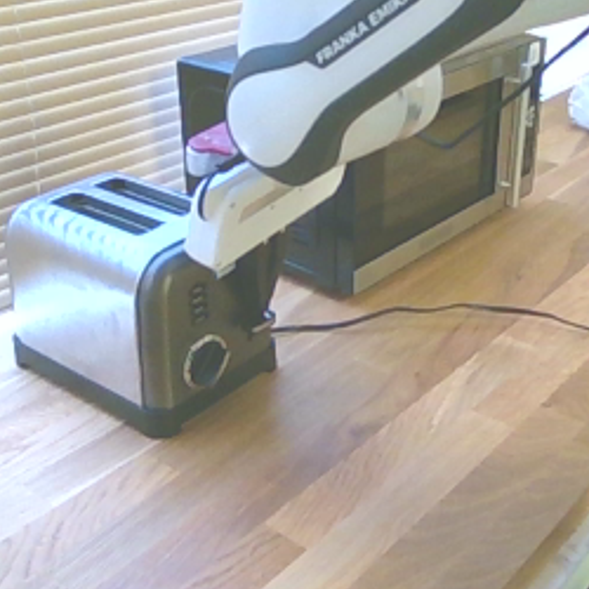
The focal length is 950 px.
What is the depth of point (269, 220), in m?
0.844
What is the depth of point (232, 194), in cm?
77.5
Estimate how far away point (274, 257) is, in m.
0.899
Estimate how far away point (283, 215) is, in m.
0.863
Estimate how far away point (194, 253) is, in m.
0.804
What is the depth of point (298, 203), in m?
0.877
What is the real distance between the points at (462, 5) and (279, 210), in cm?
33.9
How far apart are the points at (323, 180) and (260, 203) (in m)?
0.100
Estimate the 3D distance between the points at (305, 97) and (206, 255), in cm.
21.5
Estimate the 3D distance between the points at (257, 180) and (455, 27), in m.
0.284
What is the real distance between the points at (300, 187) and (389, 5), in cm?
31.1
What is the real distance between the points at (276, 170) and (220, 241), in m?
0.140
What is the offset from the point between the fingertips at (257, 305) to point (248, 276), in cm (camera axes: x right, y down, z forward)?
-0.7, -2.8, -3.1
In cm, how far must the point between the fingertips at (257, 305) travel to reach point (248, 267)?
5.4
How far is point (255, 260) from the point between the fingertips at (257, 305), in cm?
6.8
